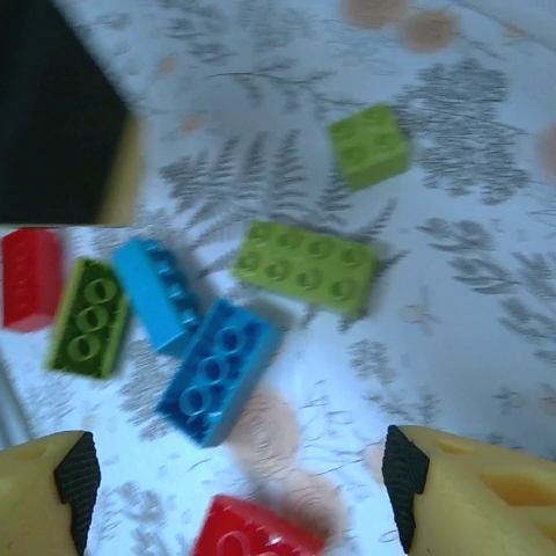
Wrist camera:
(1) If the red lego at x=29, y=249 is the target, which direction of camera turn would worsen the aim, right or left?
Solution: right
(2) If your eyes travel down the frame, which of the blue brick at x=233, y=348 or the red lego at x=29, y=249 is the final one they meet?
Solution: the blue brick
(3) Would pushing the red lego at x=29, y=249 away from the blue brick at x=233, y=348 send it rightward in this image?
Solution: no
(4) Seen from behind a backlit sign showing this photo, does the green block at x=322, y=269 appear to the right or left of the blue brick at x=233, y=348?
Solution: left
